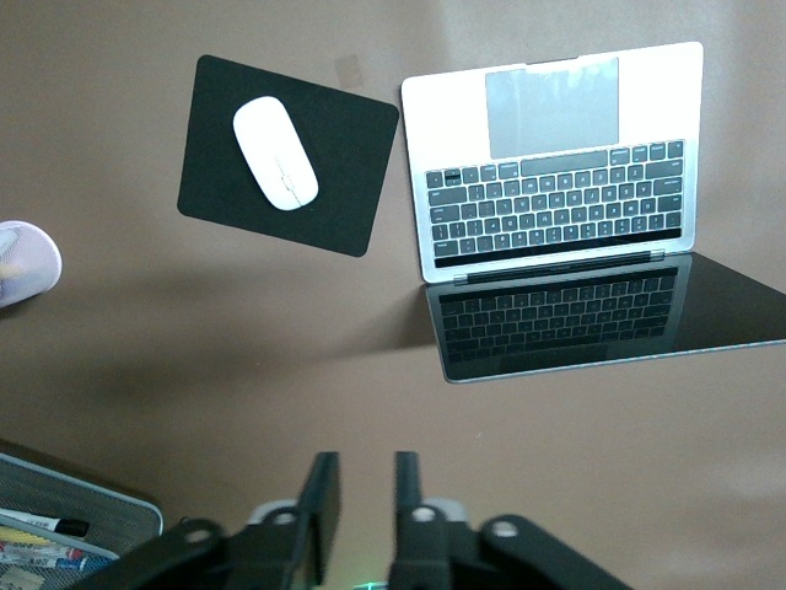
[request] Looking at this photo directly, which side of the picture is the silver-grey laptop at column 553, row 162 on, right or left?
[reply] right
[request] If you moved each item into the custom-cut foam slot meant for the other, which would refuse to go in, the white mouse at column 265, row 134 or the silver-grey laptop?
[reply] the silver-grey laptop
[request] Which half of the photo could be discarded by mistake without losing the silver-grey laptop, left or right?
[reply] left
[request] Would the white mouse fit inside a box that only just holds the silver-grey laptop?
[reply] yes
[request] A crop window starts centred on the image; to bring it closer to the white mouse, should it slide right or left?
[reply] left
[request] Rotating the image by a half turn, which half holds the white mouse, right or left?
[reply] right
